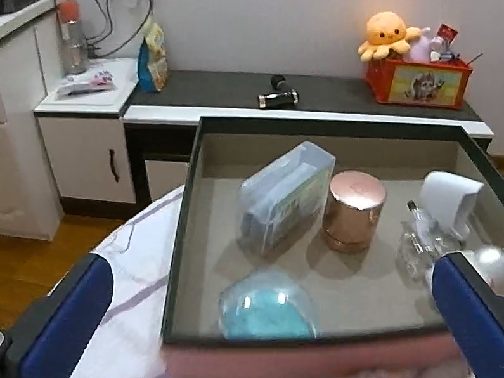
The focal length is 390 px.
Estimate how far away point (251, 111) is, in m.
1.156
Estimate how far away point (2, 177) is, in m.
1.001
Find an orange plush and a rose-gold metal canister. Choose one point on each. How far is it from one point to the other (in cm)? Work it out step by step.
Orange plush: at (389, 34), depth ≈ 117.1 cm
Rose-gold metal canister: at (357, 195), depth ≈ 29.2 cm
Gap in the image plane ≈ 49.9 cm
Depth gap = 117.1 − 29.2 = 87.9 cm
Straight-line distance = √(gap in the image plane² + depth gap²) = √(49.9² + 87.9²) = 101.1 cm
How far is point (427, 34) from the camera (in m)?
1.206
